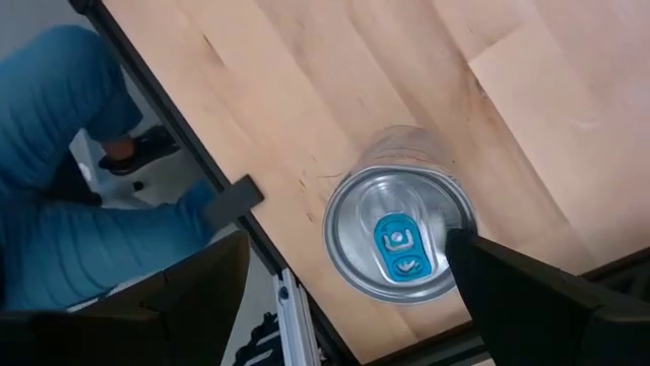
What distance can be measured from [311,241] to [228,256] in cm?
17.4

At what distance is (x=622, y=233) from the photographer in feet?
0.658

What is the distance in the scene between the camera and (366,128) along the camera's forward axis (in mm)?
227

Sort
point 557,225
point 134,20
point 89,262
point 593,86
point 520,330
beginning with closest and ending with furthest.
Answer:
point 520,330
point 593,86
point 557,225
point 134,20
point 89,262

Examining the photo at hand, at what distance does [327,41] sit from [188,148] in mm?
138

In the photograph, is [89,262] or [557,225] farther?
[89,262]

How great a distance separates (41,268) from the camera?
0.606 metres

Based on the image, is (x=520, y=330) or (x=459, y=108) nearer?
(x=520, y=330)

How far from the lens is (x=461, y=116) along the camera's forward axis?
0.209 meters

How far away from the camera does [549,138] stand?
199mm

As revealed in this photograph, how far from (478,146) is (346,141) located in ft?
0.284

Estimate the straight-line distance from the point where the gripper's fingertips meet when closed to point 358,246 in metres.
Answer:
0.009

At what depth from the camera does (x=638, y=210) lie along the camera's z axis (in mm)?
196

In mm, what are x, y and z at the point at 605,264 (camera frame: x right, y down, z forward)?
(180, 51, 206)

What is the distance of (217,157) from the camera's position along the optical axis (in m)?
0.261

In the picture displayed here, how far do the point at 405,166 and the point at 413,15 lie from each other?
141 millimetres

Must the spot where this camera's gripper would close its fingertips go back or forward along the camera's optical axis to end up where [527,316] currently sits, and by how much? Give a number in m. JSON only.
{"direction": "back", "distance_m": 0.038}

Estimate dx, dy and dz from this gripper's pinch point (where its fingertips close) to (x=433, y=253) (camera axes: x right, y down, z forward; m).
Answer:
(0.027, 0.005, 0.003)

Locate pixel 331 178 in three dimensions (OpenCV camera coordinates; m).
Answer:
(0.007, -0.005, 0.241)

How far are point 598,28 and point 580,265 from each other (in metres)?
0.143

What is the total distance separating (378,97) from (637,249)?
0.186 m

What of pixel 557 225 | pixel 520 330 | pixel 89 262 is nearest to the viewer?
pixel 520 330

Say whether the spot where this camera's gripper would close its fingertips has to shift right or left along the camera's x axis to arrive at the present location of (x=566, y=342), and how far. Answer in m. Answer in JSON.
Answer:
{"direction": "right", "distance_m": 0.035}

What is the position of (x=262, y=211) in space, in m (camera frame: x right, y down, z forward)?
(-0.048, 0.022, 0.262)

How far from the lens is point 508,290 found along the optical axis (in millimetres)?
77

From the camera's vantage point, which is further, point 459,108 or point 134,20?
point 134,20

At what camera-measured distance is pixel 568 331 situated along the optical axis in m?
0.061
